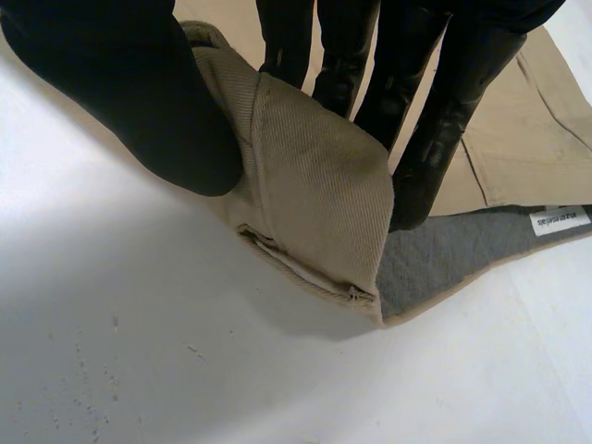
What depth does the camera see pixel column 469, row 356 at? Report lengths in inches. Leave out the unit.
7.9
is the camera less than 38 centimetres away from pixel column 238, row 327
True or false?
True.
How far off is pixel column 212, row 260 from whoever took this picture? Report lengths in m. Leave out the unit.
0.160
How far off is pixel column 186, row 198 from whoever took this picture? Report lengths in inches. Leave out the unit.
6.5
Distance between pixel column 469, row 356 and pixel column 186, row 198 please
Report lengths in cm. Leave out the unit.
17.2
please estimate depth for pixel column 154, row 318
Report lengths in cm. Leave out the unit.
14.5
